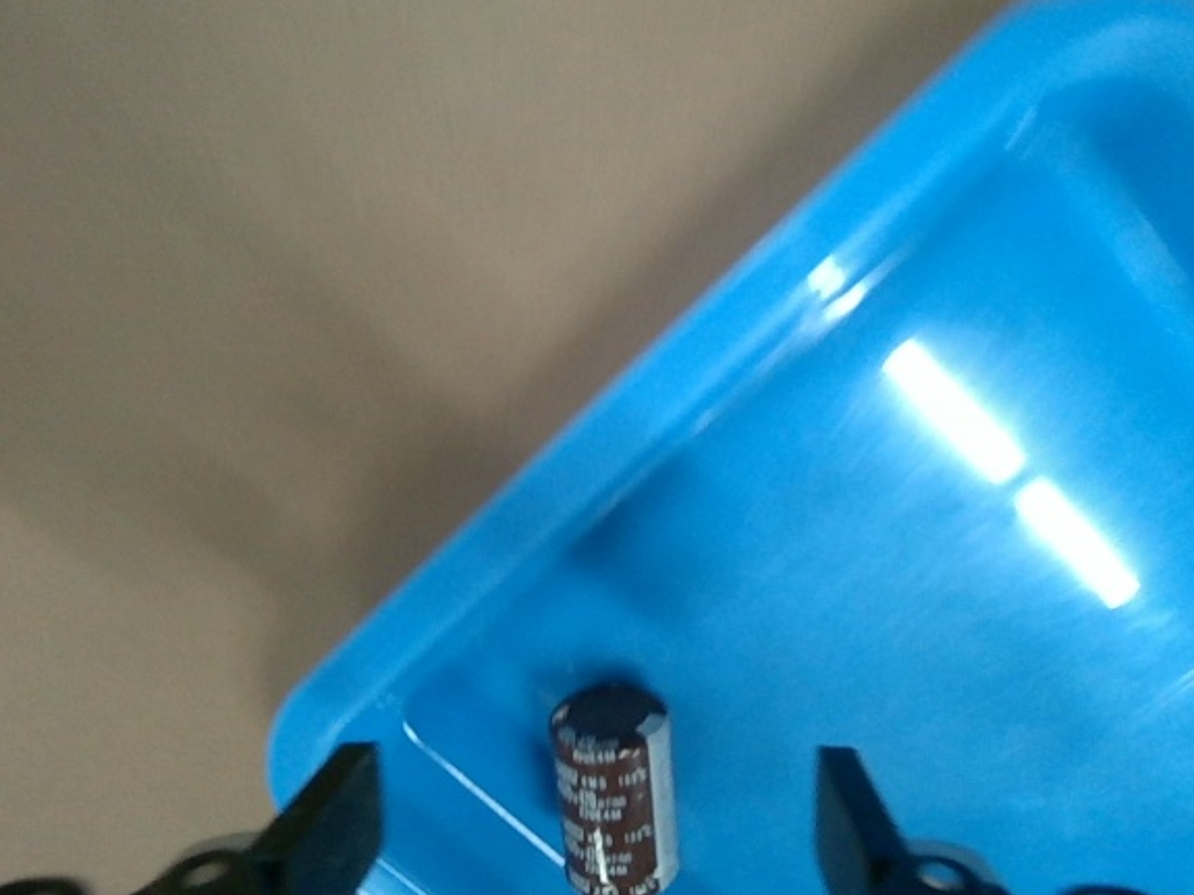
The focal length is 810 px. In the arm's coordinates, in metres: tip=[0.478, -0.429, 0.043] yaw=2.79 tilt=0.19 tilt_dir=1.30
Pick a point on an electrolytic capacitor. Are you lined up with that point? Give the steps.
Electrolytic capacitor: pixel (611, 794)
Spot straight below the gripper: (604, 694)
Gap right in the picture ≈ 0.002 m
Gap up in the picture ≈ -0.019 m
Picture right, in the arm's axes = (cos(yaw), sin(yaw)) = (cos(2.79), sin(2.79)) = (-0.939, 0.344)
Picture up, in the arm's axes = (-sin(yaw), cos(yaw)) = (-0.344, -0.939)
Move = gap right * picture right + gap up * picture up = 0.002 * (-0.939, 0.344) + (-0.019) * (-0.344, -0.939) = (0.005, 0.019) m
Target = tip + move = (0.478, -0.429) + (0.005, 0.019) = (0.483, -0.410) m
Distance to move = sqrt(0.005^2 + 0.019^2) = 0.01965 m
Lined up (within 0.02 m)? 0.01965 < 0.02, so yes
